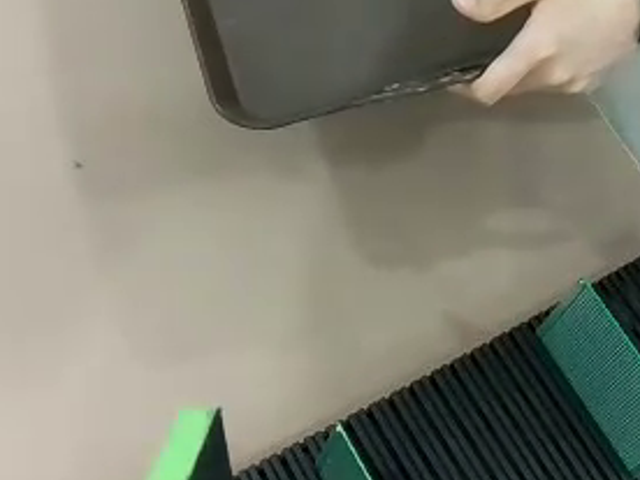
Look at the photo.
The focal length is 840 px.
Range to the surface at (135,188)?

approximately 63.9 cm

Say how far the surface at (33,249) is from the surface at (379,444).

approximately 30.1 cm

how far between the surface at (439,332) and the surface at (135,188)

approximately 25.8 cm

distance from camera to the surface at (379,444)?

approximately 52.6 cm

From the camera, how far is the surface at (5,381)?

approximately 57.1 cm

